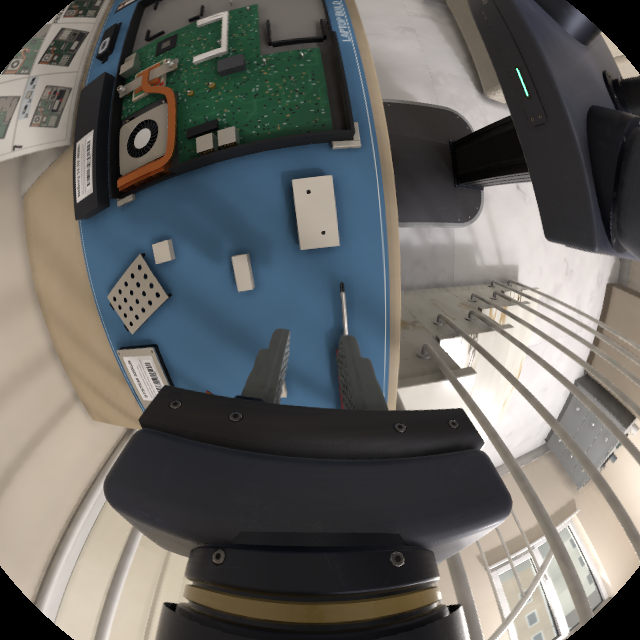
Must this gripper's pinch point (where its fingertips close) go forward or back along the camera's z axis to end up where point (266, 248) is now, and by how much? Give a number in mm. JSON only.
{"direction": "forward", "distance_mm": 40}

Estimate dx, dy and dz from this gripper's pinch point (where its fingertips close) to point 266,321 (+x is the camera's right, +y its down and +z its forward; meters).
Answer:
(-0.047, -0.015, 0.065)

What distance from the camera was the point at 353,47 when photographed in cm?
12.4

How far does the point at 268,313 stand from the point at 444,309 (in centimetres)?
77.7

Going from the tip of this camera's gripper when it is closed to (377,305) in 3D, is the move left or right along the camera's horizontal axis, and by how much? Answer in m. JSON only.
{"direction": "right", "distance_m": 0.058}

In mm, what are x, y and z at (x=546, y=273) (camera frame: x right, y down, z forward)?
(1402, -288, 1023)

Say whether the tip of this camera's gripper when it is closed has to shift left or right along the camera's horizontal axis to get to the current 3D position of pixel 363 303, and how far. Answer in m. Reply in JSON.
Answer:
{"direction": "right", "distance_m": 0.044}

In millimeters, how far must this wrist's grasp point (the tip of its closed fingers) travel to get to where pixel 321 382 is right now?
105

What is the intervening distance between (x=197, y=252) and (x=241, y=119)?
0.421 ft

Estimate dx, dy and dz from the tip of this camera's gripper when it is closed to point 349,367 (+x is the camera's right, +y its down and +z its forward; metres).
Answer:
(0.019, 0.008, -0.040)

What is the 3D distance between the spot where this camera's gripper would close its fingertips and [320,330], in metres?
0.070

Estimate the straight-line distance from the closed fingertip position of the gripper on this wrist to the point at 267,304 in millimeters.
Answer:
80

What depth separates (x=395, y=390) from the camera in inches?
10.80

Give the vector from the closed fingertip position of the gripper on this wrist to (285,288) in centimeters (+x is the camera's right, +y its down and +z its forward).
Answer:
(-2.7, -4.5, 5.4)

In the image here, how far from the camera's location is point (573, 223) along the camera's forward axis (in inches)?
5.15

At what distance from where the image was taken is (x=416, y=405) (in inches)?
18.31

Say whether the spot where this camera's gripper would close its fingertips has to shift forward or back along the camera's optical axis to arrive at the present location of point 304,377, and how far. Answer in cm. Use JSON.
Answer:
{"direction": "forward", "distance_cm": 9.0}

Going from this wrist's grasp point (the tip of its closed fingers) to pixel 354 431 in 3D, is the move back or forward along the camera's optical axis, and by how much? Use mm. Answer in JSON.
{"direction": "back", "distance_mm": 97}

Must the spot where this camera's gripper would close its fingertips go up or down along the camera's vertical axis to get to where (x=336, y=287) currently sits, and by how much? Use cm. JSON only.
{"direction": "up", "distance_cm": 4.6}

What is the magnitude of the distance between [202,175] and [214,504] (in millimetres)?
233
